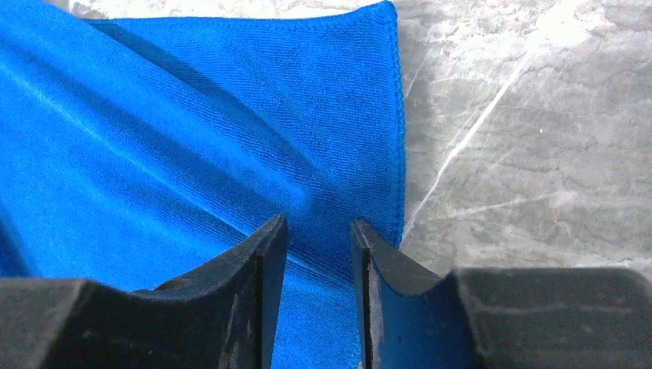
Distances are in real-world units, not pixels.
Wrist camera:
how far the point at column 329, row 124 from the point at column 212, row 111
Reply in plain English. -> 2.5in or so.
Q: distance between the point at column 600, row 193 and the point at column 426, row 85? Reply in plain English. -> Approximately 3.0in.
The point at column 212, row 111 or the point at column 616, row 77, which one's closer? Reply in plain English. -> That would be the point at column 616, row 77.
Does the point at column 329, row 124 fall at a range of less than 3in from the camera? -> No.
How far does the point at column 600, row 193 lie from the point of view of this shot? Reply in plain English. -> The depth is 4.7in.
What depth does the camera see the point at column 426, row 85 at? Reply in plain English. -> Maybe 5.5in.
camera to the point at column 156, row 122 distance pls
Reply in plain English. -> About 7.4in from the camera.
